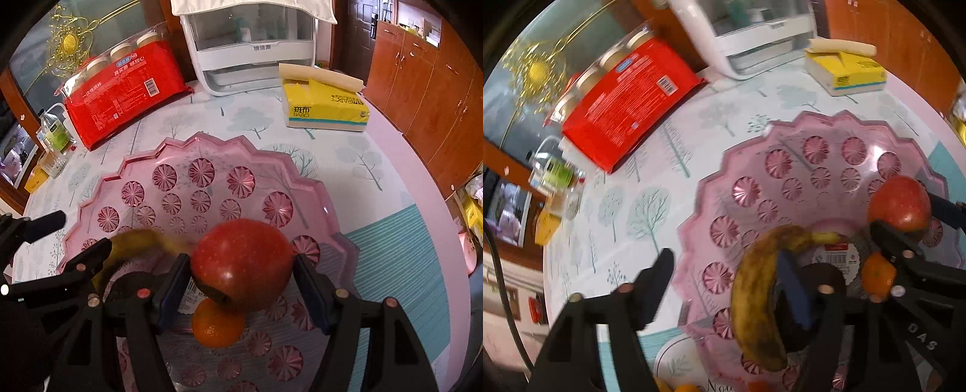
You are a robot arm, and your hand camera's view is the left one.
The white appliance near 251,54 is at a depth of 248mm.
In camera coordinates, the small orange near 217,326 has a depth of 111mm.
Between the red apple near 241,262 and the yellow tissue box near 326,105, the greater distance from the camera belongs to the yellow tissue box.
The red apple near 241,262 and the table near 356,150 sit about 244mm from each other.
The actual distance between the white appliance near 251,54 and the small orange near 217,326 is close to 387mm.
The table near 356,150 is at a depth of 227mm.
